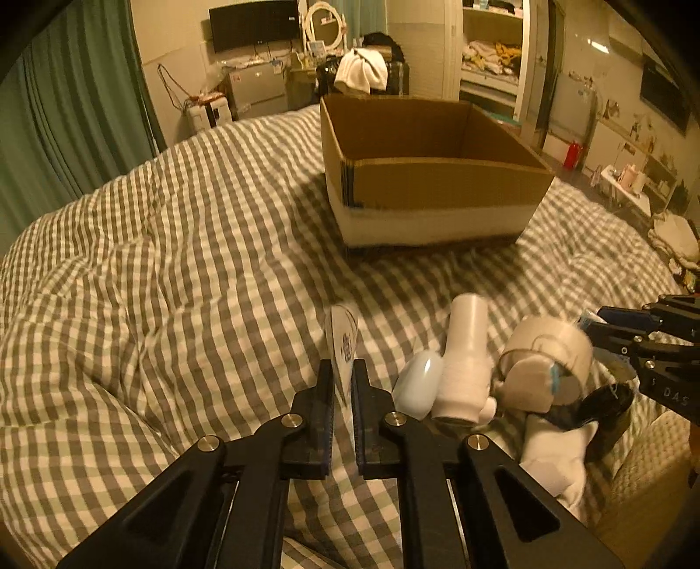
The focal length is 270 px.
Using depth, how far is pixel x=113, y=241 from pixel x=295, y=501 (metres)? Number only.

0.424

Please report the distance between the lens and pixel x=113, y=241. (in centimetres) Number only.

29.9

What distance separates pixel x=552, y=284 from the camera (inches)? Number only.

9.0

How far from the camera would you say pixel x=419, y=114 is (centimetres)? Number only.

29.4

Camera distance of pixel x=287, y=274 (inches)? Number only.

9.0

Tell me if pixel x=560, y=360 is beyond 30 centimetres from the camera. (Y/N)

N

